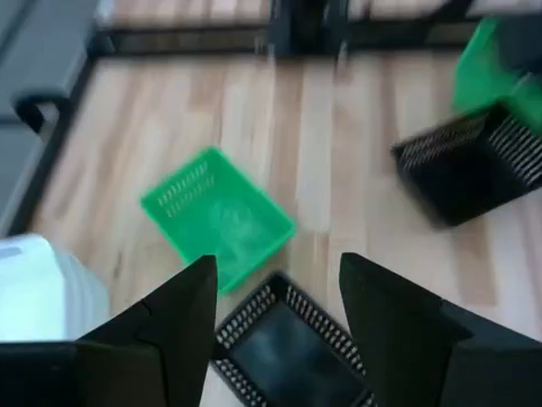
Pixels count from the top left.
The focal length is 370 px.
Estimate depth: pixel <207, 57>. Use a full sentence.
Looking through the camera, pixel <207, 57> is about 617 mm away.

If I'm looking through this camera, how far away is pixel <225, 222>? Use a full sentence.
Pixel <225, 222> sits 467 mm from the camera.

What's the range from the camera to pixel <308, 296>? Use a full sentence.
From the lens, pixel <308, 296> is about 380 mm away.

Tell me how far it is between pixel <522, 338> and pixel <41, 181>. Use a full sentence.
From pixel <522, 338> to pixel <41, 181> it is 591 mm.

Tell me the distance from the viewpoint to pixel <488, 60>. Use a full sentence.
The range from the camera to pixel <488, 60> is 474 mm.

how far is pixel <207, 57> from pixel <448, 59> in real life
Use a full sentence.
The real-world distance between pixel <448, 59> and pixel <207, 57> is approximately 381 mm.

